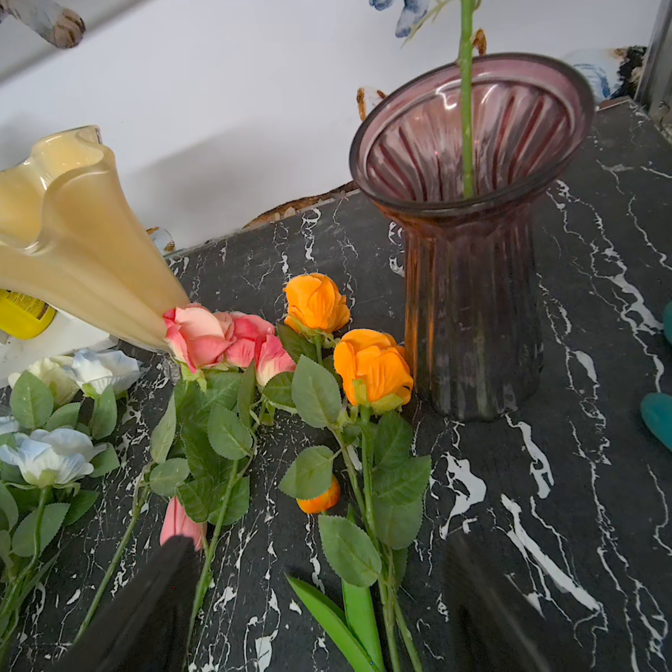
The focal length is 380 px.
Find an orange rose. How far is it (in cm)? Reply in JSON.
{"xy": [372, 366], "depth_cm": 30.8}
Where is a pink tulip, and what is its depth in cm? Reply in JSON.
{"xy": [174, 521], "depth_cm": 32.3}
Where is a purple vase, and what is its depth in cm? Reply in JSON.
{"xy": [470, 283], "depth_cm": 19.9}
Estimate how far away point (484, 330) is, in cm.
22.5
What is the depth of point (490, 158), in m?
0.197
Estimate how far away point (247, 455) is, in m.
0.351
